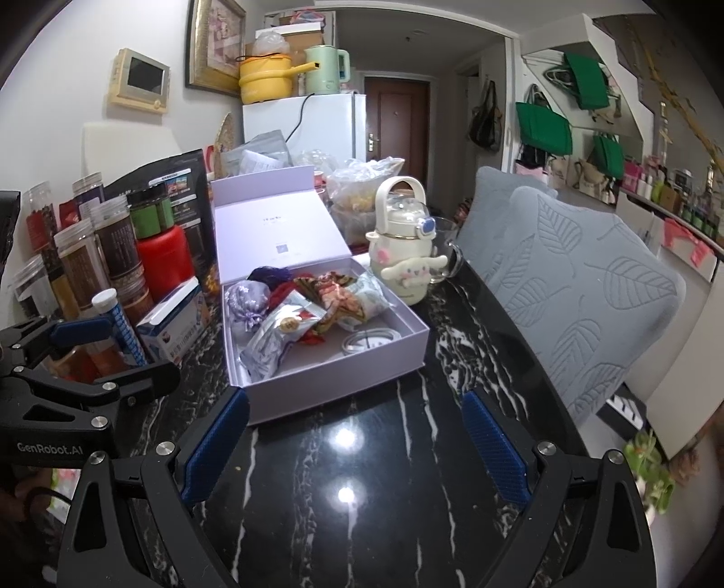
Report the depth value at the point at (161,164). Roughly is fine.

0.37 metres from the camera.

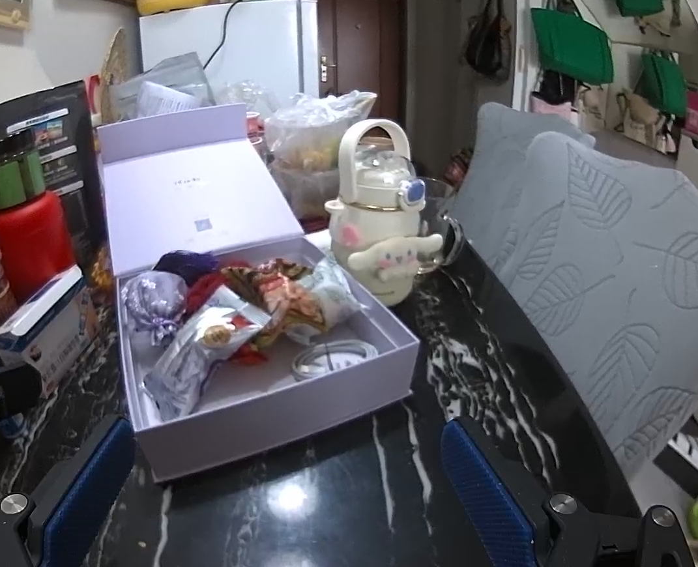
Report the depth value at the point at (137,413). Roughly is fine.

0.24 metres from the camera.

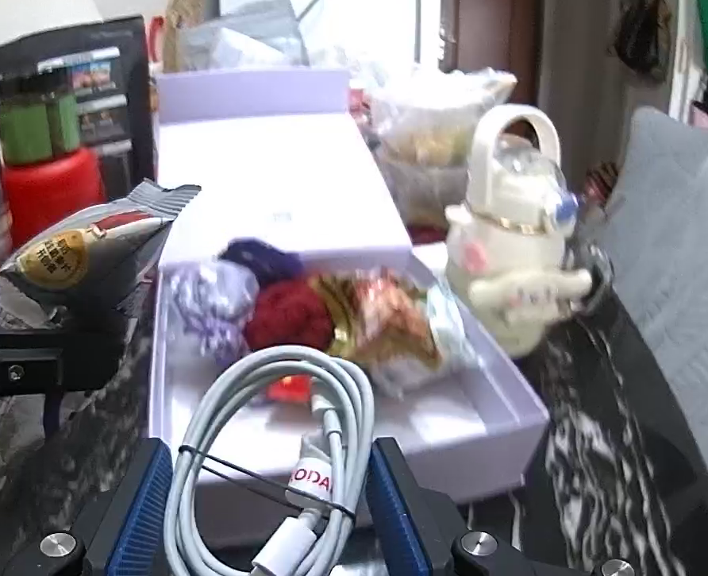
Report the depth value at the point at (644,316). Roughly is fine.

0.53 metres from the camera.

